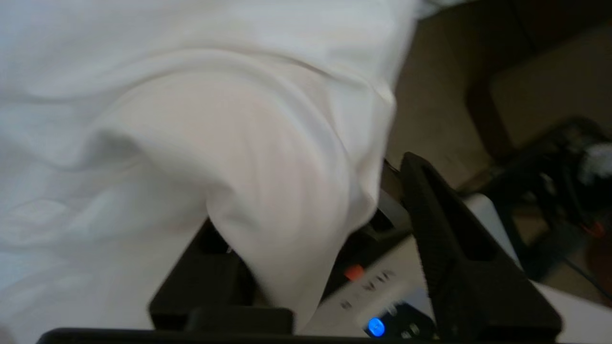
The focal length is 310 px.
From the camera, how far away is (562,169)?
1.631 ft

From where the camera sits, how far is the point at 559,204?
1.674 ft

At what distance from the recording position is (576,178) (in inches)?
19.29

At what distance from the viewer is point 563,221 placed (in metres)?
0.511

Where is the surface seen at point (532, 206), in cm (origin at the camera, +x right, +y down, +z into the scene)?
(38.1, 5.0, 51.8)

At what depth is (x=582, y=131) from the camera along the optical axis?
1.716 feet

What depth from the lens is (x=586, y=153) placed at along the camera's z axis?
0.489 metres

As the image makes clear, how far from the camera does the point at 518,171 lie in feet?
1.640

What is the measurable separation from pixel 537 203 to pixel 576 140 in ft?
0.401

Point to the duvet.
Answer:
[268,191]

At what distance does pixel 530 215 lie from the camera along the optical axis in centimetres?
51.8

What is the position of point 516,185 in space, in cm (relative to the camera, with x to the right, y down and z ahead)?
(34.3, 1.5, 50.2)

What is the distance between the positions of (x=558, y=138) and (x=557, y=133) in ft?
0.034
